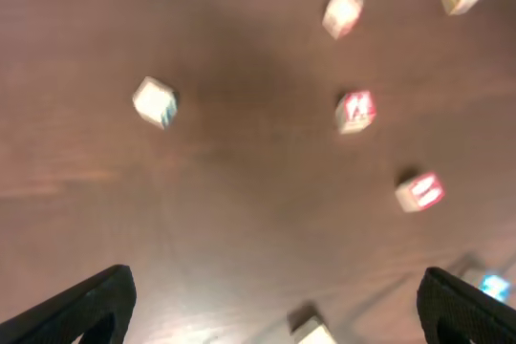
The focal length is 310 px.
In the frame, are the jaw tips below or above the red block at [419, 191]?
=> below
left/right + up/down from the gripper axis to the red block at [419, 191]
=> right: 0.158 m, then down: 0.093 m
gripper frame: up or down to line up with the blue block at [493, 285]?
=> down
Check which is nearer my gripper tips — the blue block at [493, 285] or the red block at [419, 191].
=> the red block
